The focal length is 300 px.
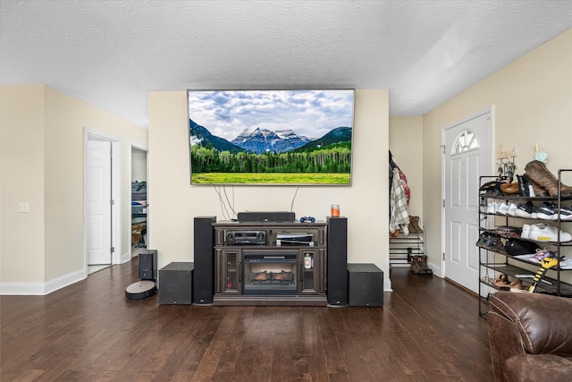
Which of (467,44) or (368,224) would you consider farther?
(368,224)

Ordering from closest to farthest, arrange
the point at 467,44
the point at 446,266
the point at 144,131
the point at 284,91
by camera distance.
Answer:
1. the point at 467,44
2. the point at 284,91
3. the point at 446,266
4. the point at 144,131

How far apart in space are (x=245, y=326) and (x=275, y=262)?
2.61 ft

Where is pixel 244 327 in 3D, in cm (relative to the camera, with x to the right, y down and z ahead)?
(-39, 127, 275)

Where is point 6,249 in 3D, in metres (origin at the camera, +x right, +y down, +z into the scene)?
(-3.47, 0.72, 3.67)

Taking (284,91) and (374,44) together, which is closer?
(374,44)

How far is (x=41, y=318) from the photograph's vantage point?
2.95m

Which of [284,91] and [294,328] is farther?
[284,91]

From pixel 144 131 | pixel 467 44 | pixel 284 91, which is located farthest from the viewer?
pixel 144 131

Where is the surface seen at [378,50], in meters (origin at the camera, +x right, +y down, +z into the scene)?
(0.87, -1.32, 2.77)

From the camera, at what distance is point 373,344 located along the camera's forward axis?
8.01ft

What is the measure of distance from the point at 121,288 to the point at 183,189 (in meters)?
1.54

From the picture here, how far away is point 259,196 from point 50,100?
2.91 m

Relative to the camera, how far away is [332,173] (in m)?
3.74

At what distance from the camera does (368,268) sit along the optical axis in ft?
11.1

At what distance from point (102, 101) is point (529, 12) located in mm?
4875

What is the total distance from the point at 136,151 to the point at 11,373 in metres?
5.31

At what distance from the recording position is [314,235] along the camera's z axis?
362cm

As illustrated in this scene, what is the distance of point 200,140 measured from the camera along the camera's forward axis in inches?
147

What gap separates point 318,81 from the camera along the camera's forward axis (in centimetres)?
352

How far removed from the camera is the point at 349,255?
378 cm

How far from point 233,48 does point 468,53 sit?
2220 mm

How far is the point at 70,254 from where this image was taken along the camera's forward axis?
4.05m
